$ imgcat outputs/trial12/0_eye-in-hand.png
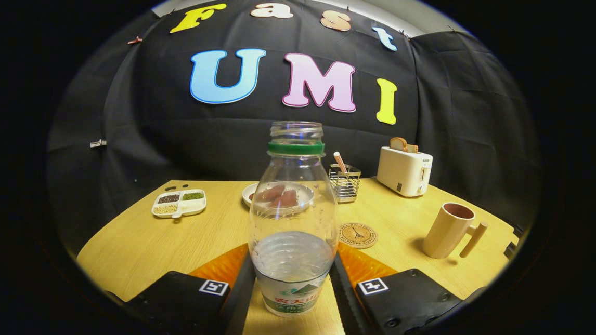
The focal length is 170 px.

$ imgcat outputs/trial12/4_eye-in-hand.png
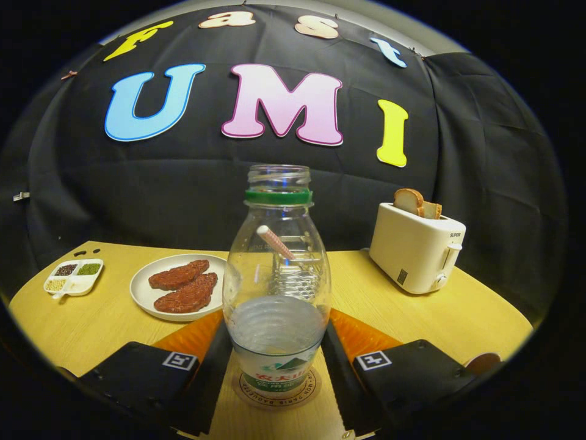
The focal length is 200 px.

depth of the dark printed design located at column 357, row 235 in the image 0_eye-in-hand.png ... 0.286 m
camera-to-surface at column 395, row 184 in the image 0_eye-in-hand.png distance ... 0.530 m
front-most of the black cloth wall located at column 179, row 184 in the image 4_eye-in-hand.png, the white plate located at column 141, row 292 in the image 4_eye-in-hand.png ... the white plate
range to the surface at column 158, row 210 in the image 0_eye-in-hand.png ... 0.294 m
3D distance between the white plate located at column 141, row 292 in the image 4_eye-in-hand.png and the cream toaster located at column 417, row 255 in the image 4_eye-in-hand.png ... 0.489 m
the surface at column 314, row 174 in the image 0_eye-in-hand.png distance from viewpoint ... 0.092 m
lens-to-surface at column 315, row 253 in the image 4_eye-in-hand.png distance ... 0.094 m
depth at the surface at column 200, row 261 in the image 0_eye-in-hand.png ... 0.194 m
